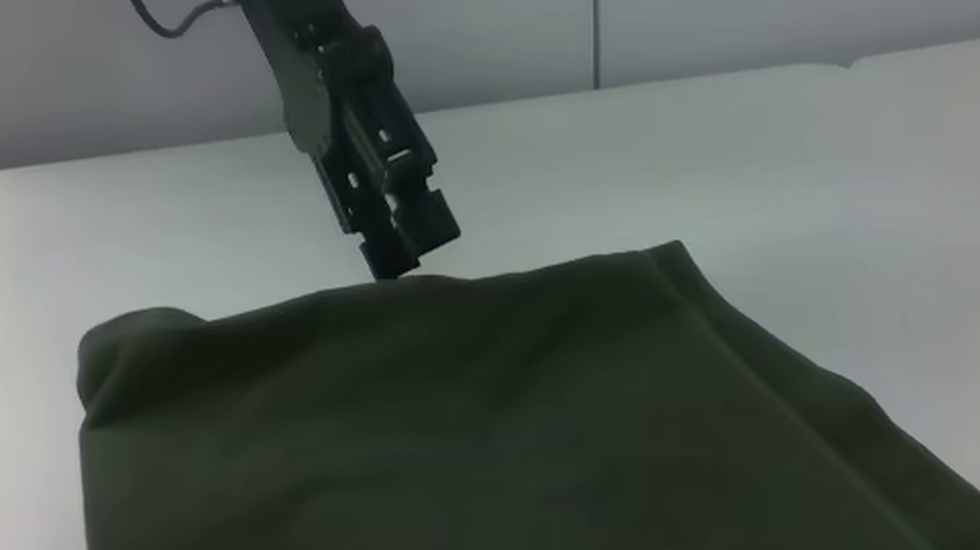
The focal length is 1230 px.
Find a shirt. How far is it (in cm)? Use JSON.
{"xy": [506, 522], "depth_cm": 37.4}
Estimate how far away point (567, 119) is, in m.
0.75
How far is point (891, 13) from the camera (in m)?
0.85
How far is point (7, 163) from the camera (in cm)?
75.4
